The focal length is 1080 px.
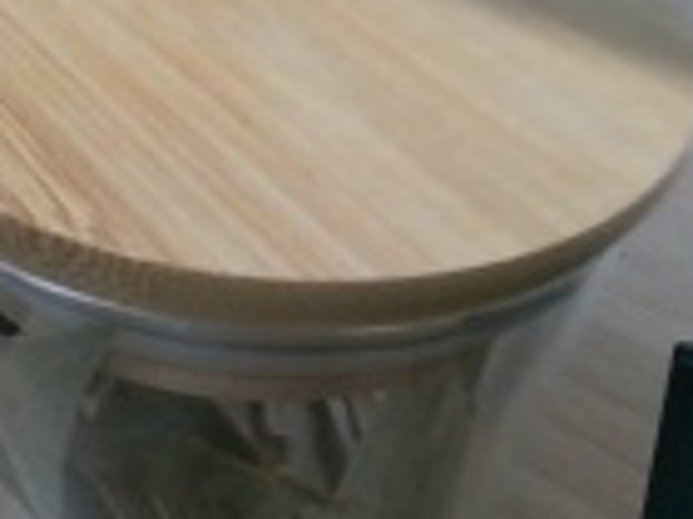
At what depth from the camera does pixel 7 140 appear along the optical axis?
0.238ft

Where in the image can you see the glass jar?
(235, 457)

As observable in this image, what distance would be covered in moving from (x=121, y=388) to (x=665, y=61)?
48 mm

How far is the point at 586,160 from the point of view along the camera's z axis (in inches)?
3.13

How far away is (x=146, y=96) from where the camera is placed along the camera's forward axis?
78 millimetres

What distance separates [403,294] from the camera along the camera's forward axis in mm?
69

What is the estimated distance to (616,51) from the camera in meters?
0.09

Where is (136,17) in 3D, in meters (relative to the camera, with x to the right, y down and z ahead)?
(-0.017, -0.019, 0.086)

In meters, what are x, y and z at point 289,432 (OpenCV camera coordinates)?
(-0.004, 0.013, 0.081)

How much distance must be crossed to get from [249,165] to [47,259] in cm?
1.5

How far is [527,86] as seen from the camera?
0.279ft

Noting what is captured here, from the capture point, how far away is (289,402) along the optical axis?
78mm

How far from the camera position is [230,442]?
81 mm

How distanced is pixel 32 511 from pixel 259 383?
3.0cm
